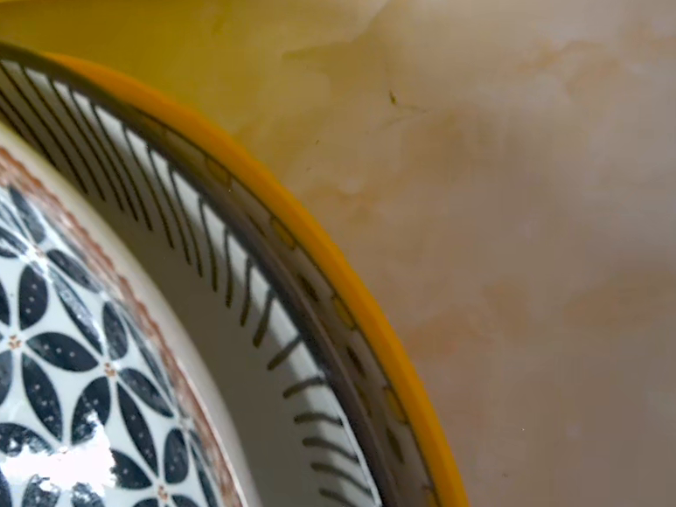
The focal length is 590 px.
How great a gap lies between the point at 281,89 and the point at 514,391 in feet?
0.239

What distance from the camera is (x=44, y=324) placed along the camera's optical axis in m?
0.121

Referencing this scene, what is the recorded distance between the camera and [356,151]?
4.73 inches

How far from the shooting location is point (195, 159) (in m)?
0.087

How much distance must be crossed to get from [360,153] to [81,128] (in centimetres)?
5.4

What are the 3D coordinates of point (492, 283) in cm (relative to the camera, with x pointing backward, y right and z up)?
(-11.3, 2.8, -0.6)

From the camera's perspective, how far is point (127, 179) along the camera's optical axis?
88 mm

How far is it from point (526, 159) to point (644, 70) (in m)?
0.021

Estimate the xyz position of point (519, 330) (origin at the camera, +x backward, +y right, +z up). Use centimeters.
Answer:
(-11.2, 3.3, -1.4)

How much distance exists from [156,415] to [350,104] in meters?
0.071

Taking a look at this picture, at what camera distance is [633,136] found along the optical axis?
0.340 feet

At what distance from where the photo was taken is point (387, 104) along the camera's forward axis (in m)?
0.117

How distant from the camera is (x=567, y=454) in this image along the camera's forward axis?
0.364 ft

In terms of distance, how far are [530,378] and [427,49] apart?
0.060 metres

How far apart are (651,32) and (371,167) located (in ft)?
0.162

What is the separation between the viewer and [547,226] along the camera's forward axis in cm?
10.9

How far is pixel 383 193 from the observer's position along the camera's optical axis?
0.119 m

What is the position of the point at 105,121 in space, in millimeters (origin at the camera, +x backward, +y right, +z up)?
(-87, -35, 18)
